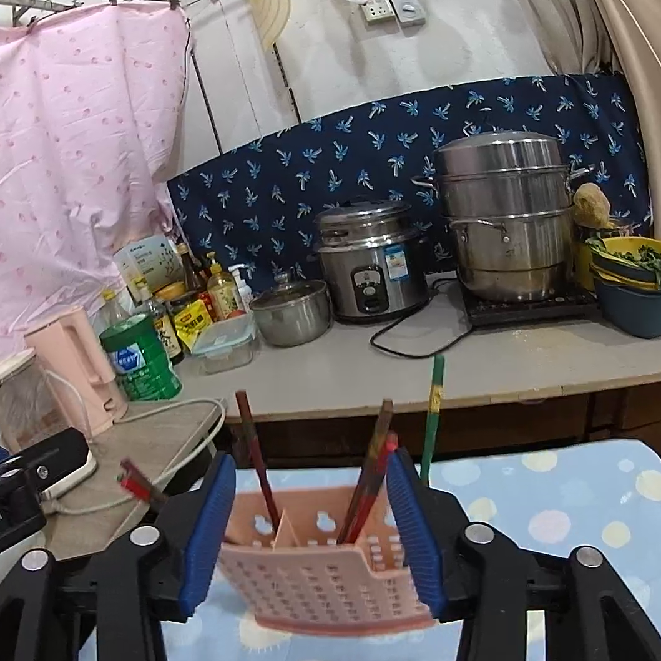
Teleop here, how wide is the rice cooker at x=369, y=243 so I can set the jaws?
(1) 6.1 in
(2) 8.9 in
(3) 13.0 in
2
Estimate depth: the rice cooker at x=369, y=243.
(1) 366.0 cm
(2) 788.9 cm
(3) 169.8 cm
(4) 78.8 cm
4
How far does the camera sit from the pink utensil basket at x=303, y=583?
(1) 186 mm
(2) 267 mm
2
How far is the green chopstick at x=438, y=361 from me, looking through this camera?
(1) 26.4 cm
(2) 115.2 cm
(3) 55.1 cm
1
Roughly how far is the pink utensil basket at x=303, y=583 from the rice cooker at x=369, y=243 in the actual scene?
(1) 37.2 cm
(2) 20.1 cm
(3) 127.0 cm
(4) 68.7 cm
4
